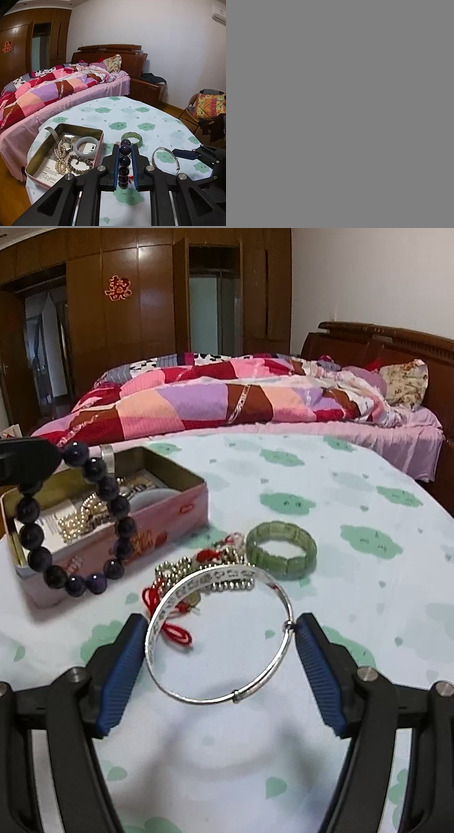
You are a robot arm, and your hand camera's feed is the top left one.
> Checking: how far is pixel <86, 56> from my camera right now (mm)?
2290
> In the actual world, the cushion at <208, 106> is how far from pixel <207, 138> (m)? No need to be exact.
0.35
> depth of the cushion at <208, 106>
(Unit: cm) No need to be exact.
81
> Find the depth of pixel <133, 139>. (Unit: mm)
333
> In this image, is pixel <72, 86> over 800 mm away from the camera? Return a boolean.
true
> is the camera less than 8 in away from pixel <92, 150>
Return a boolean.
false
